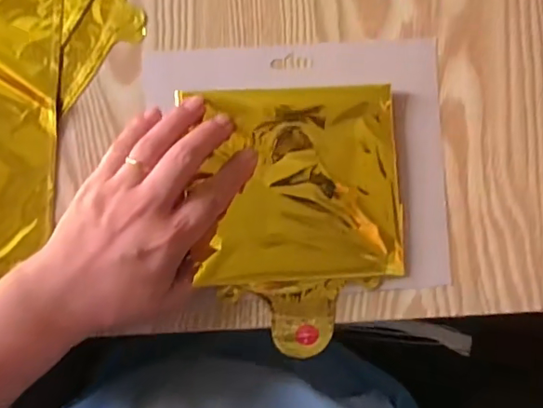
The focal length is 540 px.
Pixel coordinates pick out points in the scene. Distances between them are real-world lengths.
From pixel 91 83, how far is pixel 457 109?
0.24 metres

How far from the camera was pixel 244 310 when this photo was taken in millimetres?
357

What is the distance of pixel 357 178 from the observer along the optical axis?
0.35m

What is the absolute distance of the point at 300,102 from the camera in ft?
1.16

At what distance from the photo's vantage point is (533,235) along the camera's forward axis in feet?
1.21

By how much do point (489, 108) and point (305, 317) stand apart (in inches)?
7.33

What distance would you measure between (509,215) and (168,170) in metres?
0.23

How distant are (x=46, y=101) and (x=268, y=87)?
5.62 inches

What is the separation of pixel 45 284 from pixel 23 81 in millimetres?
134

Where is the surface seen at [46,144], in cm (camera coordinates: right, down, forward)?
(-14.4, -3.8, 34.9)

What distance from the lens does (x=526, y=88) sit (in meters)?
0.37

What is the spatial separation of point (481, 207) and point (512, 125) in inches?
2.33

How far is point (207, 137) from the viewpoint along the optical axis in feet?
1.07

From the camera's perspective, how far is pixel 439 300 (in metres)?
0.36

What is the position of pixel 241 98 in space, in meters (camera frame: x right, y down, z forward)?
(-0.019, -0.068, 0.350)

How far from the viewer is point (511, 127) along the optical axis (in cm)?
36.7

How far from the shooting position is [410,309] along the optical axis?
0.36 meters

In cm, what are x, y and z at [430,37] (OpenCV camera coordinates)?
(10.6, -11.1, 36.4)
